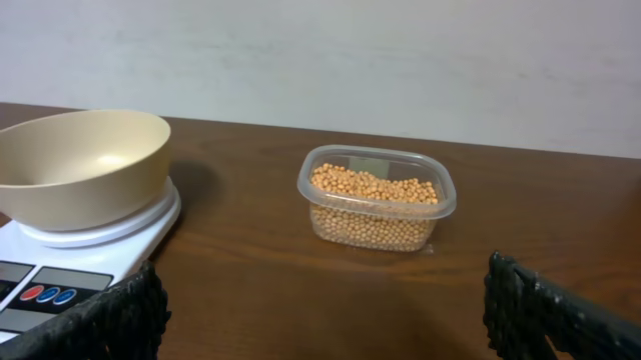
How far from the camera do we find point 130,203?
11.75 inches

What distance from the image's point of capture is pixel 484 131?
595 millimetres

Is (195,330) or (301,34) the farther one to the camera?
(301,34)

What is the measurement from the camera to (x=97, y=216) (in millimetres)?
280

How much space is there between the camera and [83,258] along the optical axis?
11.30 inches

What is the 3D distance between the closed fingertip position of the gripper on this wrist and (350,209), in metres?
0.21

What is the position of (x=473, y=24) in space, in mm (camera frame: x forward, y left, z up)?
(507, -245, 243)

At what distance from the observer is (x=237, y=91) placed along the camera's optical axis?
0.60 m

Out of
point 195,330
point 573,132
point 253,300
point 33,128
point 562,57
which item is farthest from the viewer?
point 573,132

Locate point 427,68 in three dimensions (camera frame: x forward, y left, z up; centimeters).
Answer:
(54.7, -18.5, 18.6)

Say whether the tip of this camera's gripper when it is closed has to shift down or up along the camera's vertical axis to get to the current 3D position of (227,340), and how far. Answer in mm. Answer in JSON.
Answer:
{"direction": "down", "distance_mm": 92}

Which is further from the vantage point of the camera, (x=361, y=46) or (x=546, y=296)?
(x=361, y=46)

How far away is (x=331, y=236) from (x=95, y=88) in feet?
1.87

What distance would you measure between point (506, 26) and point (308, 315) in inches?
20.48

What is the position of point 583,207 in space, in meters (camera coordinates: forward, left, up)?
(0.443, -0.366, -0.040)

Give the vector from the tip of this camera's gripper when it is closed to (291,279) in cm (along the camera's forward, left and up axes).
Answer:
(21.3, 2.4, -6.1)

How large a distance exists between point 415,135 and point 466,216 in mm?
240

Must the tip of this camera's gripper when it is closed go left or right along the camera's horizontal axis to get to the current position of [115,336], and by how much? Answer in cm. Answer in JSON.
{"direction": "left", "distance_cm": 4.8}

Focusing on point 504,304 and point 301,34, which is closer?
point 504,304

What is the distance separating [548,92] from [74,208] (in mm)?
681

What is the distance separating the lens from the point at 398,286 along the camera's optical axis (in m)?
0.31

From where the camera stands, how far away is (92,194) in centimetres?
26.3

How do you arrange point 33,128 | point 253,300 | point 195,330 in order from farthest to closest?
point 33,128
point 253,300
point 195,330

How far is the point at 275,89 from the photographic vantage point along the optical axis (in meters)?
0.59

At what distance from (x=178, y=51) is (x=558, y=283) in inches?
25.07

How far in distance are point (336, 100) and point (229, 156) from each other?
0.713ft

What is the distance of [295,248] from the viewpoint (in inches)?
13.54
